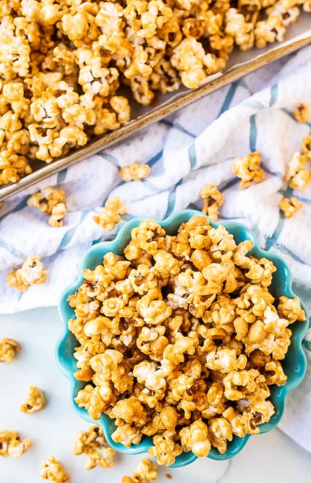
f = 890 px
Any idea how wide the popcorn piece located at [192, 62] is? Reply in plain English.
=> The estimated width of the popcorn piece located at [192, 62] is 2.5 cm.
